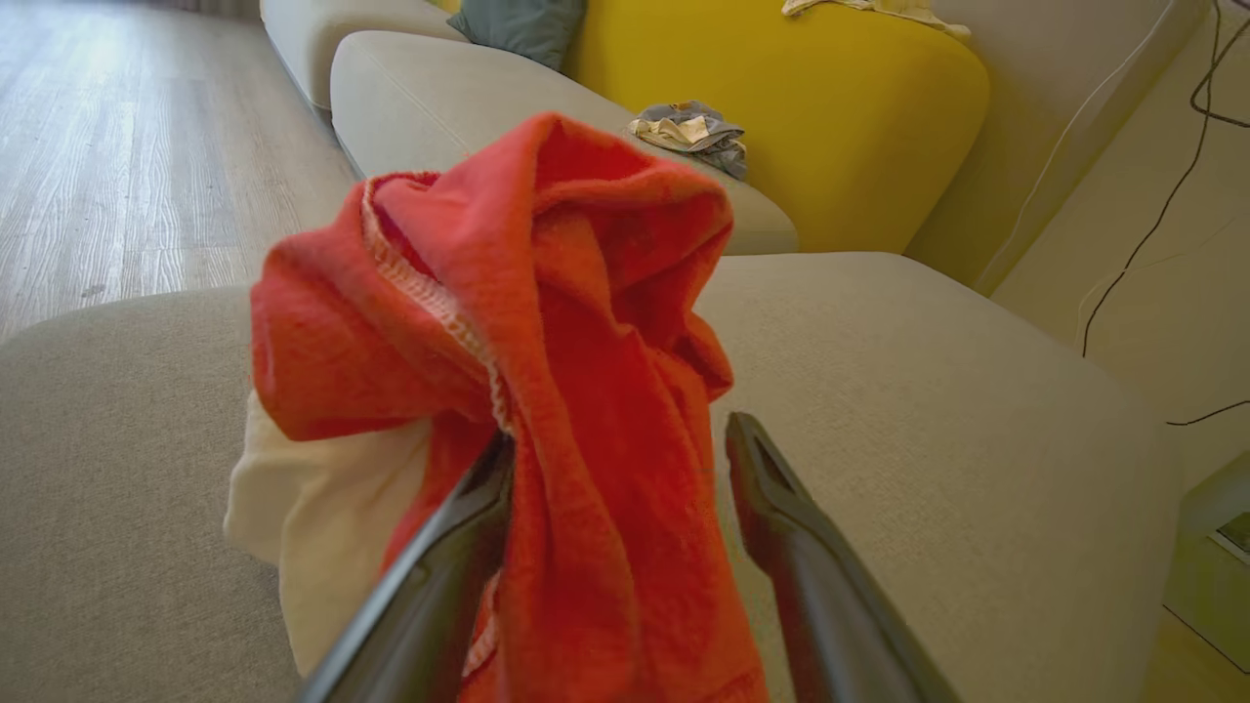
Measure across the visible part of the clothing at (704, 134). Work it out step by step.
Physical size ≈ 18.9 cm
Endpoints: (646, 110), (745, 151)
Size in pixels = √((745 − 646)² + (151 − 110)²) = 107 px
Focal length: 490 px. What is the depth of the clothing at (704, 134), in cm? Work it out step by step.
Depth = focal length × physical size / size in pixels = 490 × 18.9 / 107 = 86.6 cm
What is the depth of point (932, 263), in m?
1.030
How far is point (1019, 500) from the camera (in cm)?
33.2
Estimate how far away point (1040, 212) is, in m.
0.951
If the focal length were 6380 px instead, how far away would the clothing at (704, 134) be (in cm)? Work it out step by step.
Depth = focal length × physical size / size in pixels = 6380 × 18.9 / 107 = 1126.9 cm
